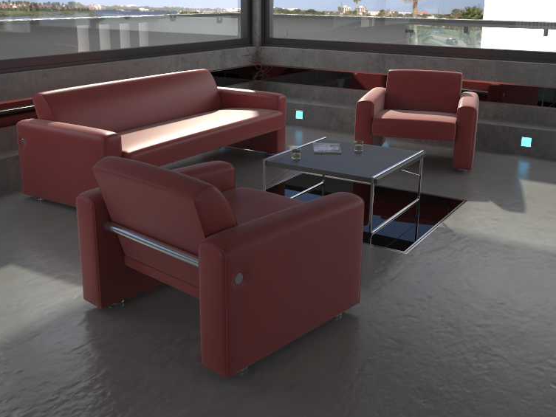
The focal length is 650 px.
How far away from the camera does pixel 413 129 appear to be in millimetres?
6357

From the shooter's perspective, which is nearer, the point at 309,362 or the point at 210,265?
the point at 210,265

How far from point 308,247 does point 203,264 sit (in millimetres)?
561

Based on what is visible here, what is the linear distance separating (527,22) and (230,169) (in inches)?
192

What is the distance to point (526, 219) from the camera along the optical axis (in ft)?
16.9

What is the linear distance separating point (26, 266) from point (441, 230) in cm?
291

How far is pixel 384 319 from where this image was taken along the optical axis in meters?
3.56

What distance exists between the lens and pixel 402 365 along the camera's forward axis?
3136mm

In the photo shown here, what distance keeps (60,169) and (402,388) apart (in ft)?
11.0

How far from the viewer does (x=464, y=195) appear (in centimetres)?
573

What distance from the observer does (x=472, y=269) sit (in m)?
4.22

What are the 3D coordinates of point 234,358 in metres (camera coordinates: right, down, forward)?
(-0.19, 0.66, 2.94)

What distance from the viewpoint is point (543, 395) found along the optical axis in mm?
2916

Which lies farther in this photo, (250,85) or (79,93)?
(250,85)

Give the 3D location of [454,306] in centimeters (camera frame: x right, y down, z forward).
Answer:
(100, 55, 372)

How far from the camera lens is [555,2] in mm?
7123

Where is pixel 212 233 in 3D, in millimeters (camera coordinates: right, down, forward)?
(-293, 111, 2924)

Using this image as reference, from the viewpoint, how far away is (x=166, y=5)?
763 cm

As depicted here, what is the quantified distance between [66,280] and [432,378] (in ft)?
7.37

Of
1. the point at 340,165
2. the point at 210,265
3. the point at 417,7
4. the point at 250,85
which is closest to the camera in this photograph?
the point at 210,265

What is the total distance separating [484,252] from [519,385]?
163 cm

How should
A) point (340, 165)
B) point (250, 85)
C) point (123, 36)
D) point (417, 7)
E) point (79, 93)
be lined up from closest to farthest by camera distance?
point (340, 165) < point (79, 93) < point (123, 36) < point (417, 7) < point (250, 85)

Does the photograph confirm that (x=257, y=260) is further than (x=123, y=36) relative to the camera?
No
